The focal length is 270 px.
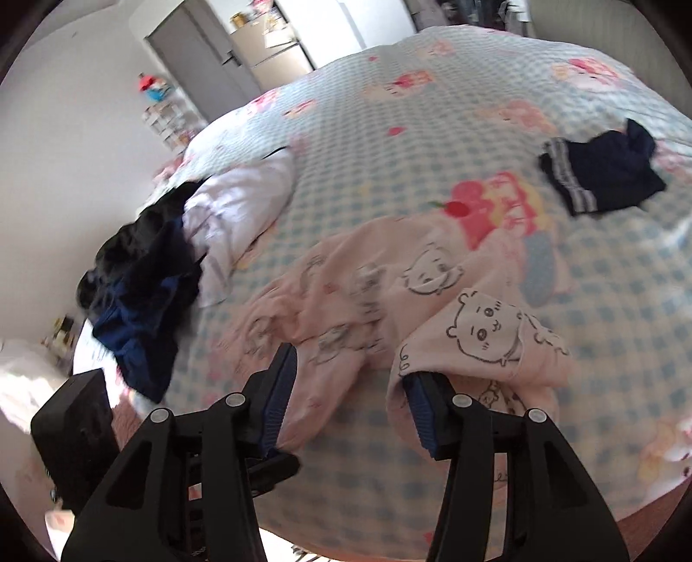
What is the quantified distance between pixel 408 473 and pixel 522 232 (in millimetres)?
218

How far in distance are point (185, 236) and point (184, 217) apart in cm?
4.0

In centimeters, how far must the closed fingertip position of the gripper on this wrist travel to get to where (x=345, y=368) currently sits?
4.7

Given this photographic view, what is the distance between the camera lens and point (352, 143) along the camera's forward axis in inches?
17.47

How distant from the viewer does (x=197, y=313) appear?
322 millimetres

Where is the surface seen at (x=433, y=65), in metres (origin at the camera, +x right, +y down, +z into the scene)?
(0.269, -0.658, 0.570)

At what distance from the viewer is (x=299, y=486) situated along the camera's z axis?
166mm

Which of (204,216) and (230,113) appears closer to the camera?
(204,216)

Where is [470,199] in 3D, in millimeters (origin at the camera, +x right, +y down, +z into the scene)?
(138, -90, 258)

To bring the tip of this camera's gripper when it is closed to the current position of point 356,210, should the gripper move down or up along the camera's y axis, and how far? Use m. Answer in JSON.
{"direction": "up", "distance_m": 0.125}

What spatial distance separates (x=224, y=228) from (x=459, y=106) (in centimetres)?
48.8

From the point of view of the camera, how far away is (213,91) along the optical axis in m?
2.030

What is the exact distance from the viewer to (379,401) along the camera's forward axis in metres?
0.176

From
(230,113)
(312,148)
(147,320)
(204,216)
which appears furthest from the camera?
(230,113)

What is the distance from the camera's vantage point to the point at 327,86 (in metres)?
0.728

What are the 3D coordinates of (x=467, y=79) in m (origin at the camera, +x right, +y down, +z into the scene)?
(0.304, -0.498, 0.458)

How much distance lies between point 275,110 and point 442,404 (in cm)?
103.6

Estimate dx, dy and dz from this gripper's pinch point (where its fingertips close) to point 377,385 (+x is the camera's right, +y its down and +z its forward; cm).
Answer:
(2.3, 3.9, 5.4)

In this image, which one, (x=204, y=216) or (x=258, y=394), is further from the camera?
(x=204, y=216)

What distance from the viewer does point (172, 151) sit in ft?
6.643

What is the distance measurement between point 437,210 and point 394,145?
0.618 ft

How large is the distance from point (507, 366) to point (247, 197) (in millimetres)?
409

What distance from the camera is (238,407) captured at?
0.230 ft

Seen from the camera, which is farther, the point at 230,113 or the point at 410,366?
the point at 230,113

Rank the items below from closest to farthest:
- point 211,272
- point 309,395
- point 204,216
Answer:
point 309,395 < point 211,272 < point 204,216

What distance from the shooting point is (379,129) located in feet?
1.439

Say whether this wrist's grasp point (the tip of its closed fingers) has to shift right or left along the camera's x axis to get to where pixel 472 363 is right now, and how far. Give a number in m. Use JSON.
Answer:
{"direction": "right", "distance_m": 0.049}
